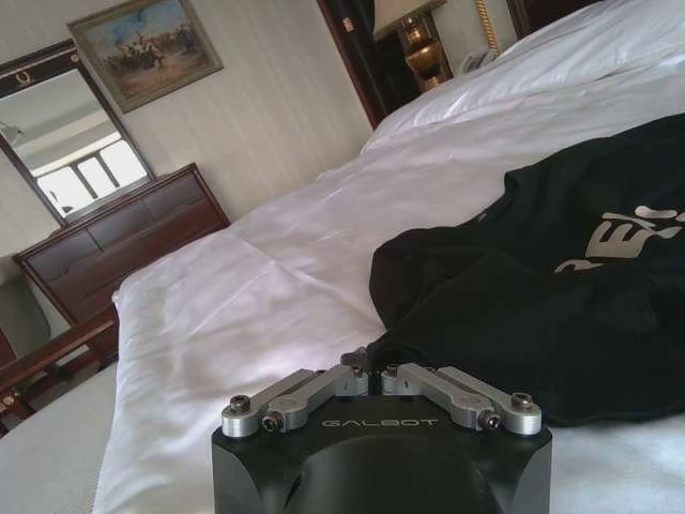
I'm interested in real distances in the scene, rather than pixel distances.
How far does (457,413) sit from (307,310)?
13.12 inches

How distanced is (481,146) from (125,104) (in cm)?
291.9

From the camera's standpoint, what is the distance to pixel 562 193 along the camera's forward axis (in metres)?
0.45

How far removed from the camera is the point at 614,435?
18.8 centimetres

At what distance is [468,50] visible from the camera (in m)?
2.41

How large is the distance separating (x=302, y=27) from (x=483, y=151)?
3181mm

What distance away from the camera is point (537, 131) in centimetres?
69.1

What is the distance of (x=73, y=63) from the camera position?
8.883 ft

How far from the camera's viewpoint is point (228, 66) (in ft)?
10.37

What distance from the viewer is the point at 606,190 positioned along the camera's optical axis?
41.8cm

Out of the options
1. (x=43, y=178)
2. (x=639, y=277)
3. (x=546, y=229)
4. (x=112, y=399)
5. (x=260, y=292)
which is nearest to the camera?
(x=639, y=277)

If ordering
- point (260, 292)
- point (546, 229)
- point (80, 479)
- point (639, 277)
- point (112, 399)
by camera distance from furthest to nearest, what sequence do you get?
1. point (112, 399)
2. point (80, 479)
3. point (260, 292)
4. point (546, 229)
5. point (639, 277)

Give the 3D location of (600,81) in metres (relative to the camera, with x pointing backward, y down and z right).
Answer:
(-0.820, -0.356, 0.503)

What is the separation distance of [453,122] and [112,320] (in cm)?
115.8

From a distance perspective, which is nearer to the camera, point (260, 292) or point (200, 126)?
point (260, 292)

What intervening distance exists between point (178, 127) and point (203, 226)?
851 mm

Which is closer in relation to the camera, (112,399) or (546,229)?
(546,229)

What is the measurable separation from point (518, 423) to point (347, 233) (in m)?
0.56

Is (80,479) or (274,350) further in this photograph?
(80,479)

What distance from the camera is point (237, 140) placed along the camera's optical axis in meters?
3.27

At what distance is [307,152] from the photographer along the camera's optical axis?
11.539 feet

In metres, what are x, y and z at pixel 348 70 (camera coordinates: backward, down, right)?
(-3.490, -1.606, 0.032)

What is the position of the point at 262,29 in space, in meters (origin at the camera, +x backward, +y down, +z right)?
(-3.227, -1.803, -0.630)
